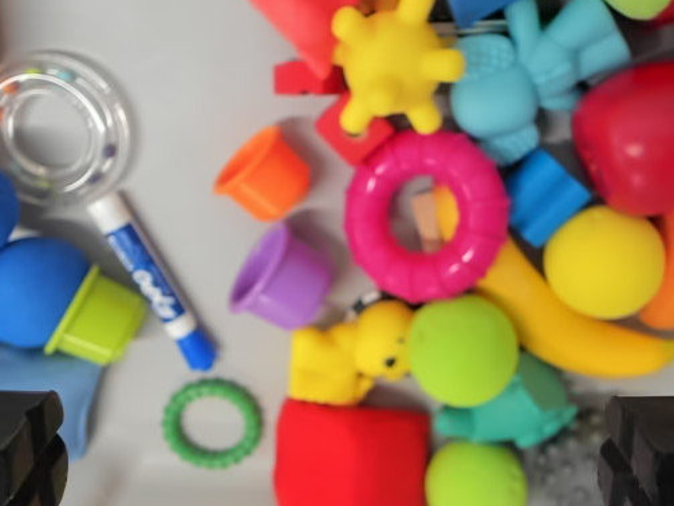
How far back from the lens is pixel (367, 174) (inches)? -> Roughly 14.7 in from the viewpoint.
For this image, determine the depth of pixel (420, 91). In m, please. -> It's roughly 0.326 m from the lens.
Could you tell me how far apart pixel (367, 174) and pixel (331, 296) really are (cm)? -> ~8.8 cm
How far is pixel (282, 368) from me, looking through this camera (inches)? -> The depth is 17.3 in.
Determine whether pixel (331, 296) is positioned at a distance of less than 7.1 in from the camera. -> no
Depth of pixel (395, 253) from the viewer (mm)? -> I'd say 374 mm.
